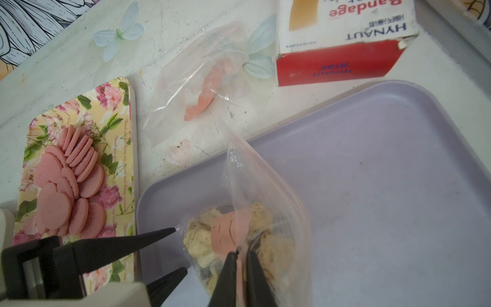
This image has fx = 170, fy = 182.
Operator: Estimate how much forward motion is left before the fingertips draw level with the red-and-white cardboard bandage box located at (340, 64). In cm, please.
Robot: I'd say 11.9 centimeters.
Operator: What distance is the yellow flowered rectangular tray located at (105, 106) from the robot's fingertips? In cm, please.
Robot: Estimated at 30.7 centimeters.
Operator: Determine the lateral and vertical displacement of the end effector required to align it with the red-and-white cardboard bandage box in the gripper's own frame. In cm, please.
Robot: You'd go 9.2 centimeters right and 9.1 centimeters up.
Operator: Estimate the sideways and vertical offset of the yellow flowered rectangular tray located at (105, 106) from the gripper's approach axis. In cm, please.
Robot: The gripper should go 21.6 centimeters left and 3.9 centimeters up.
